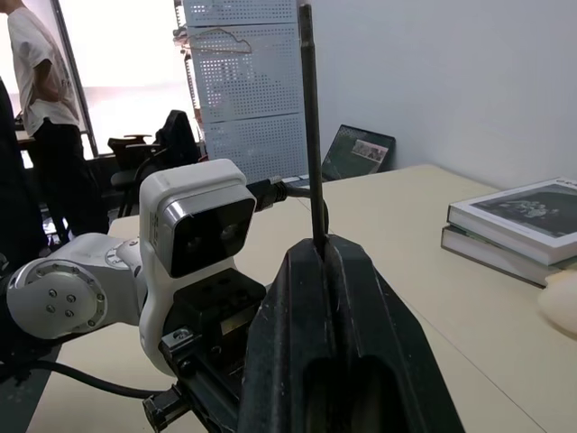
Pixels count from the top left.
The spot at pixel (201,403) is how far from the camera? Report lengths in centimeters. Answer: 13.5 cm
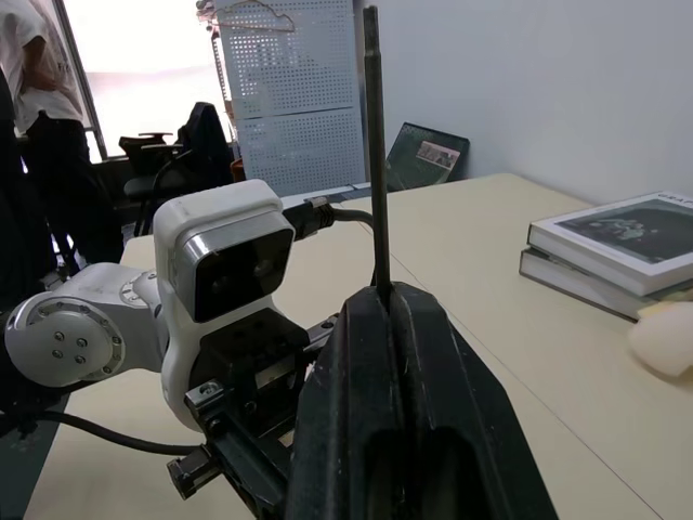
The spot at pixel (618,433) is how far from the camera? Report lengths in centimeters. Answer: 31.4 cm
